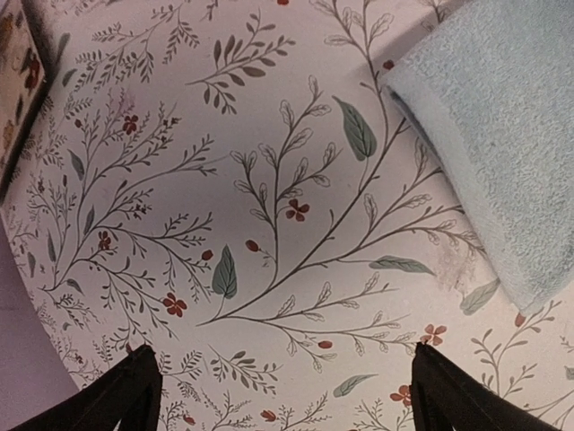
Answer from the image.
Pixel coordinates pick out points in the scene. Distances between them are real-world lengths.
The estimated distance from pixel [425, 185] to pixel [294, 137] is 2.8 inches.
The segment joining pixel [185, 48] and pixel [298, 48] has a length of 2.8 inches.
The depth of pixel [372, 208] is 5.8 inches.
The depth of pixel [298, 48] is 5.7 inches.
